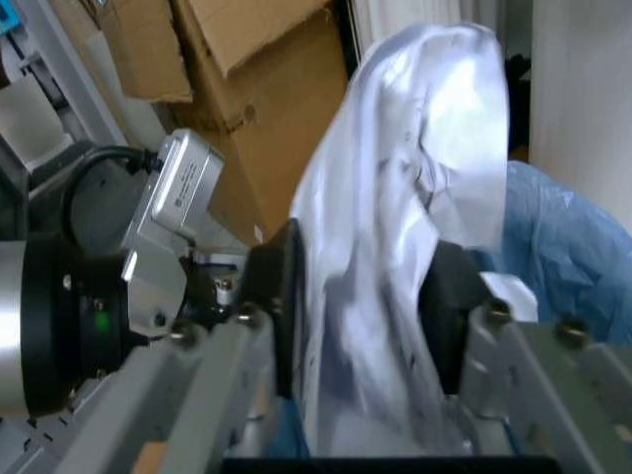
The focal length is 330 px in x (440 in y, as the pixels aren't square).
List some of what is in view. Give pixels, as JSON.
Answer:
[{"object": "crumpled white paper wad", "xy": [397, 228]}]

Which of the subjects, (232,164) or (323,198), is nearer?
(323,198)

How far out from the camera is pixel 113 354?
165 millimetres

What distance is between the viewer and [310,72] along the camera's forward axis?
0.759m

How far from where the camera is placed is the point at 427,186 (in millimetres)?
121

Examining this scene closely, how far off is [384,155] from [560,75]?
1.768 ft

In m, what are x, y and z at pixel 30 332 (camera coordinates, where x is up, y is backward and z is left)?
(-0.032, -0.140, 0.126)

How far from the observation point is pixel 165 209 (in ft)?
0.569

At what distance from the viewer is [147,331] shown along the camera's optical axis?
16.7 centimetres

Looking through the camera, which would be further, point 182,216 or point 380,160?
point 182,216

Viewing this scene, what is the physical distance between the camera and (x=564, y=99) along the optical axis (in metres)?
0.499

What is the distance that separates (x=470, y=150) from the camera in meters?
0.120

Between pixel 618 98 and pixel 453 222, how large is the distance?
494 mm

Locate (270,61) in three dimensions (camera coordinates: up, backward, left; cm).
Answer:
(28.2, -69.0, 9.8)

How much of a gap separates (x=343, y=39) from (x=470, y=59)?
75.4 centimetres

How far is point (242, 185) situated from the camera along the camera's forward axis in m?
0.758

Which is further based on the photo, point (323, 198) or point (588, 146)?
point (588, 146)

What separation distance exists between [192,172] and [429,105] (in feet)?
0.417
